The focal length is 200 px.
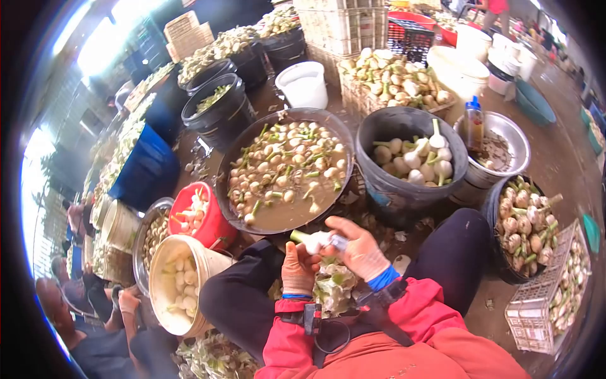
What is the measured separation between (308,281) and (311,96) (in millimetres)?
952

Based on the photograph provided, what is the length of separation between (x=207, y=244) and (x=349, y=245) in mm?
568

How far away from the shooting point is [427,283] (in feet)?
0.967

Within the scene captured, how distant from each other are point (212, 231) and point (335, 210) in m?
0.506

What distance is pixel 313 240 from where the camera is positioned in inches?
15.94

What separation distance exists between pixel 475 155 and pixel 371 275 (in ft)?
2.122

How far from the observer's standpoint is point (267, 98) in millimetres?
1343

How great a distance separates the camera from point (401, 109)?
0.550 metres

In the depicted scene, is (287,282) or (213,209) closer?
(287,282)

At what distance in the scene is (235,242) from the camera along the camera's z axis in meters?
0.826

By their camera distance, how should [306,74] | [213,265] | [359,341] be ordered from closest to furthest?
[359,341] → [213,265] → [306,74]

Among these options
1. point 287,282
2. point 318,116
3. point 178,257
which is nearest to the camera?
point 287,282

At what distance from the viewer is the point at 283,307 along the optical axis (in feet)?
1.150

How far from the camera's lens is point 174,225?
26.23 inches

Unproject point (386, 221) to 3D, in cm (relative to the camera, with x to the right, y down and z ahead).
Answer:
(26.2, 10.7, 75.4)

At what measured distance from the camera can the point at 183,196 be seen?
0.751 metres

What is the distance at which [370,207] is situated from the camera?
2.571 feet

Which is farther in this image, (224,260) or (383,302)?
(224,260)

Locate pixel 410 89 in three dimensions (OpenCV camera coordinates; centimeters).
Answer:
(34.1, -39.8, 60.8)

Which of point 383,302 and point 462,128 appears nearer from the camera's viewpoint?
point 383,302

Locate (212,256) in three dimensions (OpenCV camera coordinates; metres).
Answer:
(-0.321, 0.181, 0.497)

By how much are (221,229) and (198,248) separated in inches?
10.96

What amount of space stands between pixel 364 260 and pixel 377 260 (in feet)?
0.080
